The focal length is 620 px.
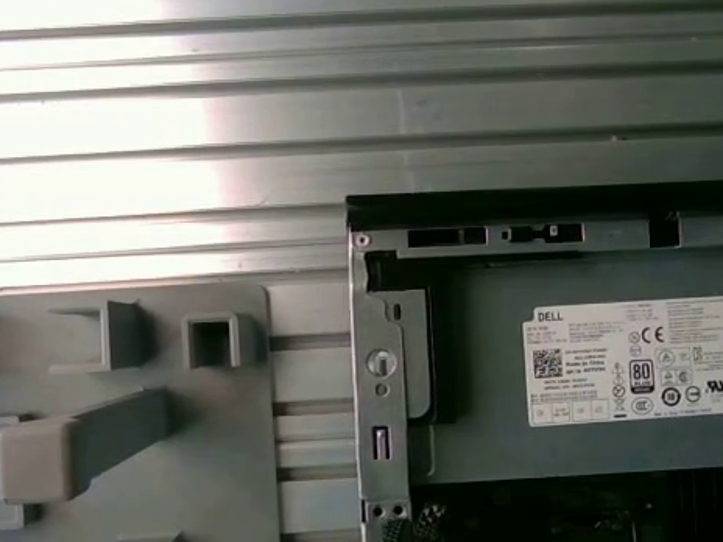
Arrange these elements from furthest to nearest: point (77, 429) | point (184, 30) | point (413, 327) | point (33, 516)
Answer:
1. point (184, 30)
2. point (33, 516)
3. point (77, 429)
4. point (413, 327)

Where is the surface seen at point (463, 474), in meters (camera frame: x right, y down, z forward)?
(0.036, 0.072, 0.214)

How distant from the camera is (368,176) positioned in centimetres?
38.4

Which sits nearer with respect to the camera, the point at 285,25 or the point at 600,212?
the point at 600,212

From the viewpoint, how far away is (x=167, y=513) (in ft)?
1.182

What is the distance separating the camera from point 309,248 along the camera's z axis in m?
0.380

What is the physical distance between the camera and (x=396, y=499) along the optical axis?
0.201 meters

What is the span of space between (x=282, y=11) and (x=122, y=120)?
0.120m

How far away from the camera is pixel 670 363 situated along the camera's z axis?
0.714ft

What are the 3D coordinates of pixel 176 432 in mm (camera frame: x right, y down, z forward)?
(-110, 96, 365)

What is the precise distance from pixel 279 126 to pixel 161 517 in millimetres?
247

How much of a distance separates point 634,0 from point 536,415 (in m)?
0.305

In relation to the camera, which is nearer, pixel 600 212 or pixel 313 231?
pixel 600 212

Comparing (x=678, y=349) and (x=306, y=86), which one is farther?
(x=306, y=86)

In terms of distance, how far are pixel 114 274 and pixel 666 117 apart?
35.5cm

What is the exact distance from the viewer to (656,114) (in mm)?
386

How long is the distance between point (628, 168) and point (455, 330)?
0.229m

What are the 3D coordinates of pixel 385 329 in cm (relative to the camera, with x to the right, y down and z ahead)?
(0.8, 2.0, 20.5)

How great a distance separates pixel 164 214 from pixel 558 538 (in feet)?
0.994

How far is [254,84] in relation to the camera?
0.389 meters

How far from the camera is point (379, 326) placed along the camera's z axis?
0.205 m

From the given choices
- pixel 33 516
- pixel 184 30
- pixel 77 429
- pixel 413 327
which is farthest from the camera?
pixel 184 30

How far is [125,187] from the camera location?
384mm
